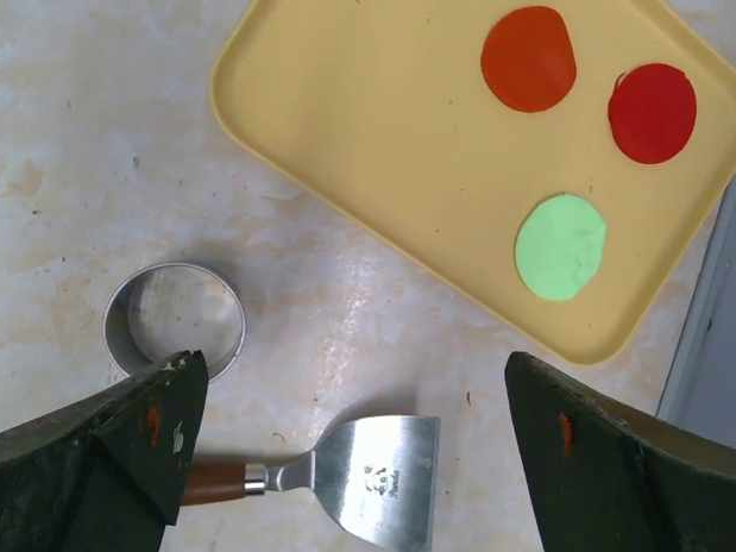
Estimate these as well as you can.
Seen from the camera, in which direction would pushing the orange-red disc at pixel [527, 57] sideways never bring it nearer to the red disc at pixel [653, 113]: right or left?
left
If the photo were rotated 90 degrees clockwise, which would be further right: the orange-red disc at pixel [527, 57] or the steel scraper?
the orange-red disc
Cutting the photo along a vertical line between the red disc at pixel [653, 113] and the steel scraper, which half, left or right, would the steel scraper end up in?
left
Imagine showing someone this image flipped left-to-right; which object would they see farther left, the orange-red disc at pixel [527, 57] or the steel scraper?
the orange-red disc
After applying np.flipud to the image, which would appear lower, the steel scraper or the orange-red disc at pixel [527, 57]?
the orange-red disc
